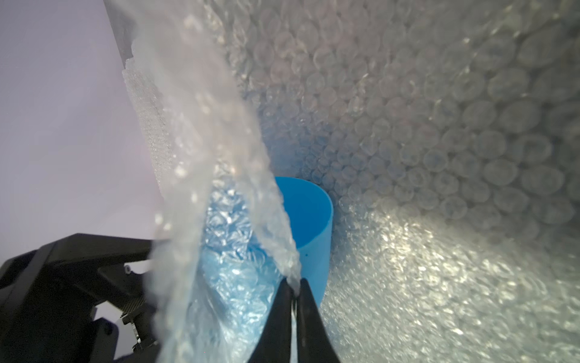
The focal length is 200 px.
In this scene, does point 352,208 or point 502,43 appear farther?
point 352,208

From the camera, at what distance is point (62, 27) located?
0.438 metres

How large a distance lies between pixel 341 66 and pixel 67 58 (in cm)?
65.2

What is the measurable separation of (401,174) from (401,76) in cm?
4.4

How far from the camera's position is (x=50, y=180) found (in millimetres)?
465

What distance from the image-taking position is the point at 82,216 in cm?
51.2

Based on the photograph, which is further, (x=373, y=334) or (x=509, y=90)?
(x=373, y=334)

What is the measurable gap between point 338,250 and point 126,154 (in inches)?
24.87

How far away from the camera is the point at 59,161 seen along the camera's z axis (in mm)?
469

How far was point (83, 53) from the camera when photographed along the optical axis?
464mm

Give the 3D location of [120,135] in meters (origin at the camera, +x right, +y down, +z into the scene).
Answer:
(-0.450, -0.102, 0.533)

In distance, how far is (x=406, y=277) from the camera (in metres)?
0.121

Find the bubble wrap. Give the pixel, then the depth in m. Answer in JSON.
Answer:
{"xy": [408, 125], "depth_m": 0.097}

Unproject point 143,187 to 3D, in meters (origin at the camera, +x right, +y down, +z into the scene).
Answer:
(-0.429, 0.028, 0.591)

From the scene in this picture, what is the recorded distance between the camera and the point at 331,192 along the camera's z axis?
14.2 cm

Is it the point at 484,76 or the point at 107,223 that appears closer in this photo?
the point at 484,76

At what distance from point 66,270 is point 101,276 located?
0.016 m

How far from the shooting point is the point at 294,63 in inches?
5.23
